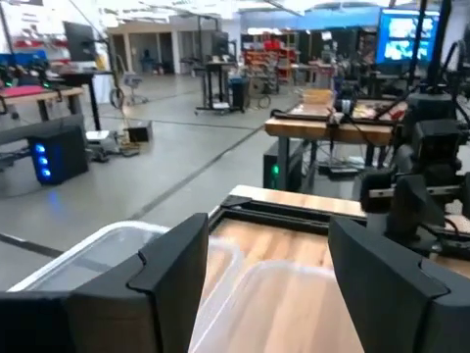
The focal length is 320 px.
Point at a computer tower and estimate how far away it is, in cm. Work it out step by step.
Pixel: (58, 147)
Opposite edges: (54, 132), (65, 180)
Apparent size = √((65 − 54)² + (180 − 132)²) = 49 px
Real size ≈ 47.4 cm
Distance from the camera = focal length × real size / apparent size = 320 × 47.4 / 49 = 309.6 cm
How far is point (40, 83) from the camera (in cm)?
326.0
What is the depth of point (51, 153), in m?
2.958
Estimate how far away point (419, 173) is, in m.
0.427
